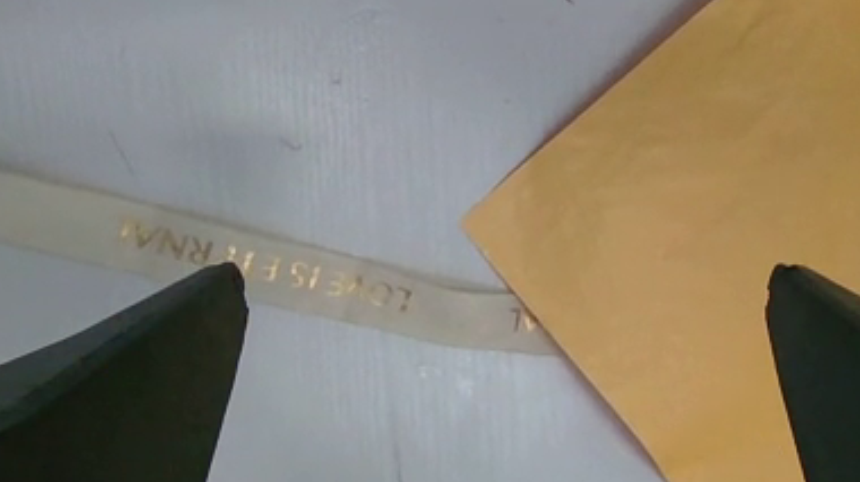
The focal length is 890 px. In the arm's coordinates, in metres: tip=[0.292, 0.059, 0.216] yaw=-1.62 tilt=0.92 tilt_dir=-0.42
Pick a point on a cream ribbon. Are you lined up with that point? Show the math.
Cream ribbon: pixel (12, 209)
Where the gripper would land, going straight down: (282, 205)
Error right in the picture ~ -0.087 m
Error up in the picture ~ 0.002 m
Picture right, in the arm's axes = (cos(yaw), sin(yaw)) = (cos(-1.62), sin(-1.62)) = (-0.049, -0.999)
Picture up, in the arm's axes = (-sin(yaw), cos(yaw)) = (0.999, -0.049)
Move = error right * picture right + error up * picture up = -0.087 * (-0.049, -0.999) + 0.002 * (0.999, -0.049) = (0.006, 0.087) m
Target = tip + move = (0.292, 0.059) + (0.006, 0.087) = (0.298, 0.146) m
Distance to move = sqrt(0.006**2 + 0.087**2) = 0.087 m
Lined up (within 0.02 m)? 0.087 >= 0.02, so no
